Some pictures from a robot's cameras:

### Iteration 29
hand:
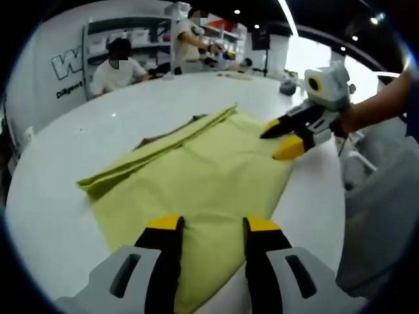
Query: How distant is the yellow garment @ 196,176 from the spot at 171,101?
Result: 34.3 cm.
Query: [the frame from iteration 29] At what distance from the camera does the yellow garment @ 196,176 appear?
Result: 16.7 cm.

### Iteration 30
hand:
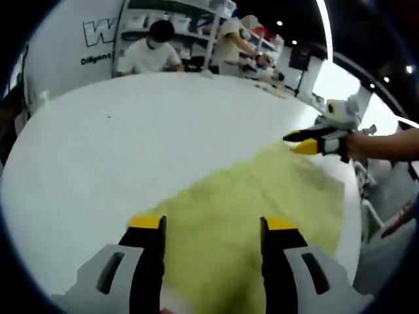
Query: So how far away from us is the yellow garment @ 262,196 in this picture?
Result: 18.7 cm.

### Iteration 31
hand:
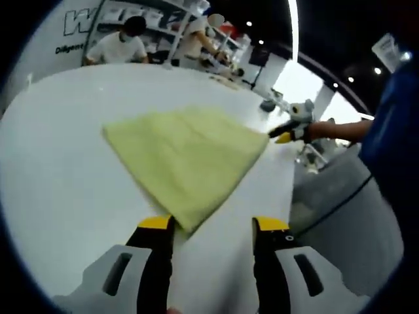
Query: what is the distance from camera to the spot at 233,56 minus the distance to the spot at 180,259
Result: 348.0 cm.
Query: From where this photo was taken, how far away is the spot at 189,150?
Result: 23.6 cm.
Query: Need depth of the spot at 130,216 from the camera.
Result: 11.7 cm.
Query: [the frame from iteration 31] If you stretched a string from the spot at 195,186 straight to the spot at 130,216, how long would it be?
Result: 9.5 cm.
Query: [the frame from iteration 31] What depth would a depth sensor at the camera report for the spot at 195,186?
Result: 18.4 cm.
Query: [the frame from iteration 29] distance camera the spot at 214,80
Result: 86.5 cm.
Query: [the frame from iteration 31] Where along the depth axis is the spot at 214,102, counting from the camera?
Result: 53.0 cm.
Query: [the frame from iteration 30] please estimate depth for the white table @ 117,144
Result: 20.2 cm.
